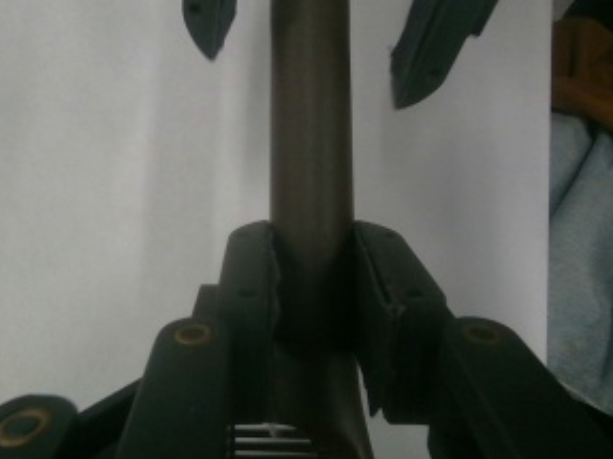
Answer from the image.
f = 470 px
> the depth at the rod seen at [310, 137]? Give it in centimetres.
Depth: 8.7cm.
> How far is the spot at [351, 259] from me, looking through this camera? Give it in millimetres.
The spot at [351, 259] sits about 89mm away.
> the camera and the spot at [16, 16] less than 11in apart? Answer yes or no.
yes
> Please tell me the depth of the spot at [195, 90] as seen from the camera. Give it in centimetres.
I'd estimate 16.2cm.
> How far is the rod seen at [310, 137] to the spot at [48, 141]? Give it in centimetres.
Estimated: 10.8cm.
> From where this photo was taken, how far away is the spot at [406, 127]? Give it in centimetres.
That's 17.5cm.
